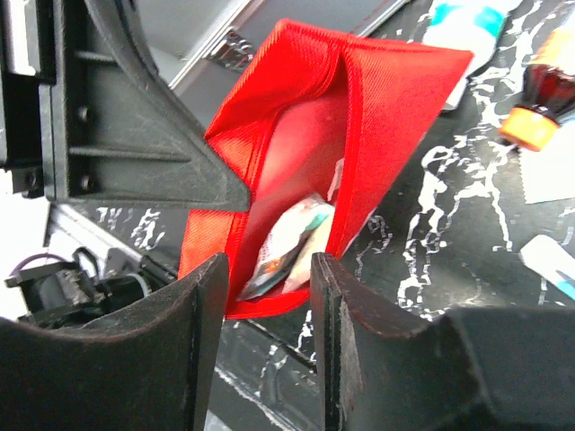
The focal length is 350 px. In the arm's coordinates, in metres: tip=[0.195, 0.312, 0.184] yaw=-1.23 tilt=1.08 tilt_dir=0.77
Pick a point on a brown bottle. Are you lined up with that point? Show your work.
Brown bottle: pixel (548, 98)
Where the gripper would land if lowered vertically: (401, 247)
Error right in the picture: about 0.099 m
Error up in the picture: about 0.089 m
Picture right, in the arm's axes = (cos(yaw), sin(yaw)) = (cos(-1.23), sin(-1.23)) = (0.334, -0.942)
Picture up, in the arm's axes = (-sin(yaw), cos(yaw)) = (0.942, 0.334)
Move = error right * picture right + error up * picture up = 0.099 * (0.334, -0.942) + 0.089 * (0.942, 0.334) = (0.117, -0.064) m
New position = tip + move = (0.195, 0.312) + (0.117, -0.064) = (0.312, 0.248) m
Length of the move = sqrt(0.117^2 + (-0.064)^2) = 0.133 m
Lined up (within 0.02 m)? 0.133 >= 0.02, so no
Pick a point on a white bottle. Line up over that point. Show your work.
White bottle: pixel (464, 24)
Where the gripper would land if lowered vertically: (401, 247)
Error right in the picture: about 0.058 m
Error up in the picture: about 0.143 m
Picture right, in the arm's axes = (cos(yaw), sin(yaw)) = (cos(-1.23), sin(-1.23)) = (0.334, -0.942)
Picture up, in the arm's axes = (-sin(yaw), cos(yaw)) = (0.942, 0.334)
Move = error right * picture right + error up * picture up = 0.058 * (0.334, -0.942) + 0.143 * (0.942, 0.334) = (0.154, -0.007) m
New position = tip + move = (0.195, 0.312) + (0.154, -0.007) = (0.349, 0.305) m
Length of the move = sqrt(0.154^2 + (-0.007)^2) = 0.154 m
Already lined up (within 0.02 m)? 0.154 >= 0.02, so no
